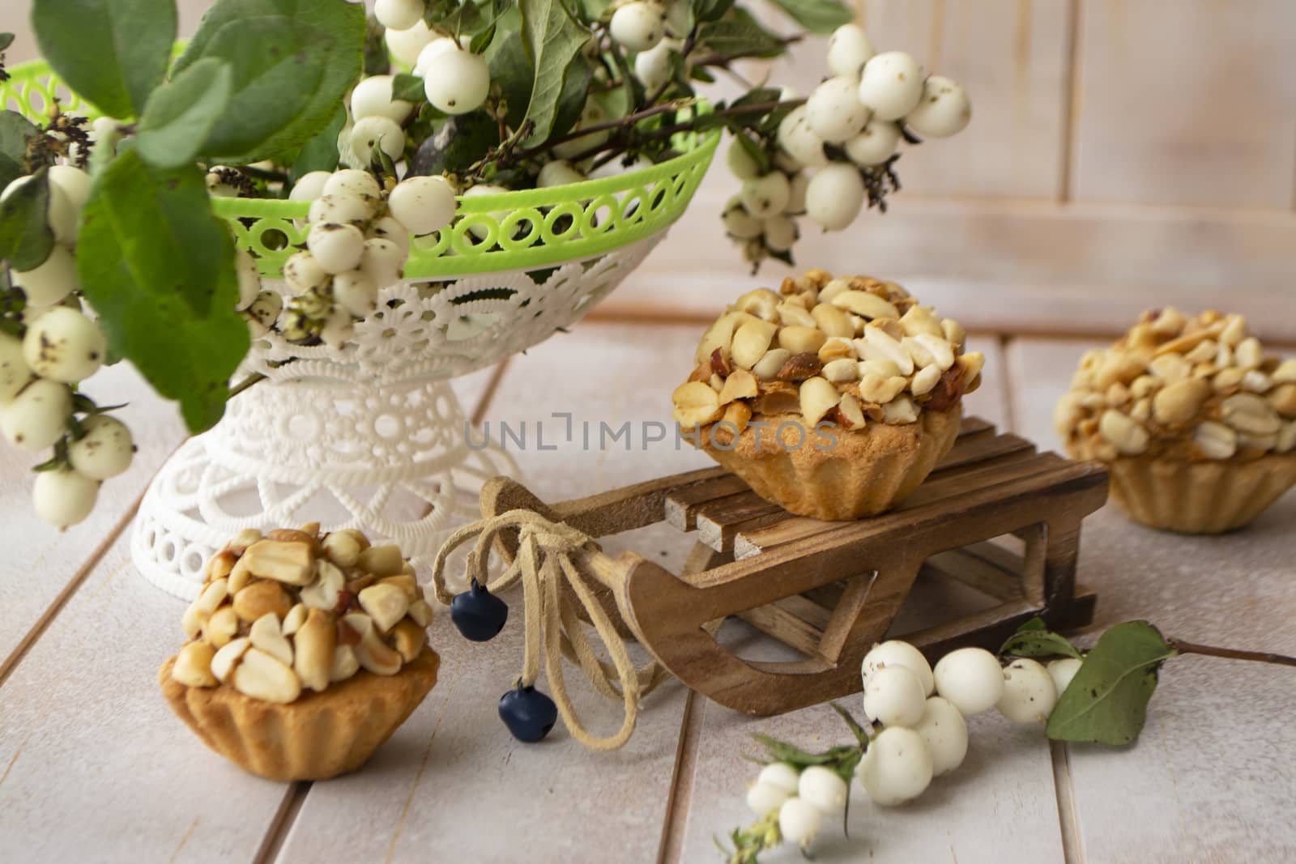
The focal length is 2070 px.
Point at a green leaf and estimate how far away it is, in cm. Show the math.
Location: (165, 281)
Endpoints: (123, 155), (209, 427)
Size in pixels = sqrt((209 - 123)^2 + (427 - 155)^2) = 285 px
True size ≈ 5.7 cm
Distance = focal length * true size / size in pixels = 2070 * 5.7 / 285 = 41.4 cm
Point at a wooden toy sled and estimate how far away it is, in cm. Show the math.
Location: (833, 563)
Endpoints: (507, 553), (1077, 543)
Size in pixels = sqrt((1077 - 507)^2 + (553 - 543)^2) = 570 px
True size ≈ 14.0 cm
Distance = focal length * true size / size in pixels = 2070 * 14.0 / 570 = 50.8 cm
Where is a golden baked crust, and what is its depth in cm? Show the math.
Location: (304, 721)
Endpoints: (176, 715), (418, 705)
Size in pixels = sqrt((418 - 176)^2 + (715 - 705)^2) = 242 px
True size ≈ 5.3 cm
Distance = focal length * true size / size in pixels = 2070 * 5.3 / 242 = 45.3 cm
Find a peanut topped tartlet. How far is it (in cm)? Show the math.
Location: (829, 394)
Endpoints: (673, 399), (976, 386)
Size in pixels = sqrt((976 - 673)^2 + (399 - 386)^2) = 303 px
True size ≈ 7.3 cm
Distance = focal length * true size / size in pixels = 2070 * 7.3 / 303 = 49.9 cm
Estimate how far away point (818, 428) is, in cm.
48.9
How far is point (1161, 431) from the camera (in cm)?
57.4
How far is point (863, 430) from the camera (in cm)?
48.8
